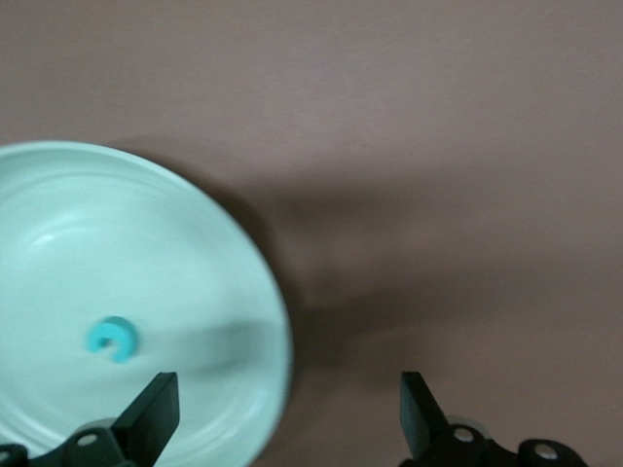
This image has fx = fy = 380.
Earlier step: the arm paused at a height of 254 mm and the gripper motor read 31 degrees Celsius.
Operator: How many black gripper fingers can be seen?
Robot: Two
Operator: Measure the green plate at [195, 252] to the spot at [425, 60], straight line. Use centimetres. Reply in plain English.
Robot: About 14.5 centimeters apart.
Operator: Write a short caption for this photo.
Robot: Gripper above a pale dish
Operator: Range to the spot at [523, 345] (centimetres)? Reply in plain English.
Robot: 20.6 centimeters, roughly.
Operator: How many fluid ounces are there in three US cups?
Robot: There are 24 US fluid ounces in three US cups.
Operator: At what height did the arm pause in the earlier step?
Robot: The arm paused at a height of 254 mm.
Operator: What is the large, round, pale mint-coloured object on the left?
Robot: It is a plate or shallow dish, partly cut off by the edge of the photo.
